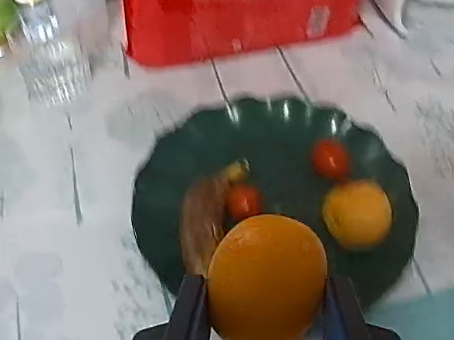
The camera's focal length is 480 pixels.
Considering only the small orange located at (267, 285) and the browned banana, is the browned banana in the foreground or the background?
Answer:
the background
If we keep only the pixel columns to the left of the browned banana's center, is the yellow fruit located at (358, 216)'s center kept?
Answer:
no
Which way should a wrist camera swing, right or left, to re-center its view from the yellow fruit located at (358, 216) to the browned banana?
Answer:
left
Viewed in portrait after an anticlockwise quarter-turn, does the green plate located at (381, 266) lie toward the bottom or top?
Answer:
top
